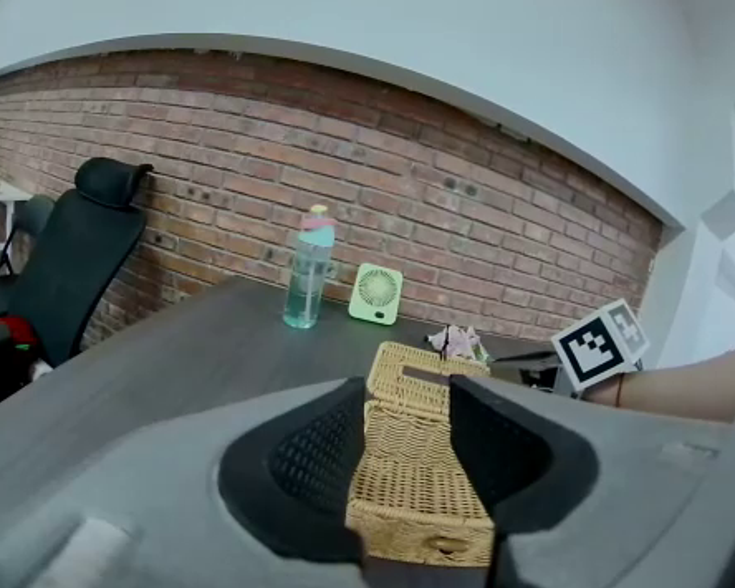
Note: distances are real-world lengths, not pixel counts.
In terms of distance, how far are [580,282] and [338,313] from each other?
36.03 inches

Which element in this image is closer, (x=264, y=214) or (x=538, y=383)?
(x=538, y=383)

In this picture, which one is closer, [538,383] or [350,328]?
[538,383]

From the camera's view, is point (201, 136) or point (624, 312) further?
point (201, 136)

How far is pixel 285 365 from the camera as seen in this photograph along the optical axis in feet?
1.467

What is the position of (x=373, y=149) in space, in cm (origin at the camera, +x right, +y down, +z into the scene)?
(0.5, -42.5, 66.8)

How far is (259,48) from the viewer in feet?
1.694

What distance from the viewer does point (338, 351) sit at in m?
0.533

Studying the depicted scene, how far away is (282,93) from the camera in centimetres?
62.3

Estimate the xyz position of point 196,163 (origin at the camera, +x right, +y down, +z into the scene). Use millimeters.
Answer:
(-577, -398, 692)

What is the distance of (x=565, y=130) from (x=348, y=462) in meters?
0.893

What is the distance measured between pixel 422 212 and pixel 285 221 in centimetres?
42.1

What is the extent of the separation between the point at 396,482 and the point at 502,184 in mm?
816

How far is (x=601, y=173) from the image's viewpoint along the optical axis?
56.3 cm

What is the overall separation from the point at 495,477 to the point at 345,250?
28.31 inches

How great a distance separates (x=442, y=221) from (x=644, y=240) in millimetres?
1025

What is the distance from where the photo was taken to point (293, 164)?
2.260ft

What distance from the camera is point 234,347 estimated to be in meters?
0.452

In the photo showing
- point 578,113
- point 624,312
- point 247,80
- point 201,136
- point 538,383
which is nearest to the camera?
point 624,312

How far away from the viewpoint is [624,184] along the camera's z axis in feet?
1.793

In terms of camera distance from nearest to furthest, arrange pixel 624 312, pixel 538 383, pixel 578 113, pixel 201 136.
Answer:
pixel 624 312
pixel 538 383
pixel 578 113
pixel 201 136

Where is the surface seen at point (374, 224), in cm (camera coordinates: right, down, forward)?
(1.9, -20.9, 73.4)

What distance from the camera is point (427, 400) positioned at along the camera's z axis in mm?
292
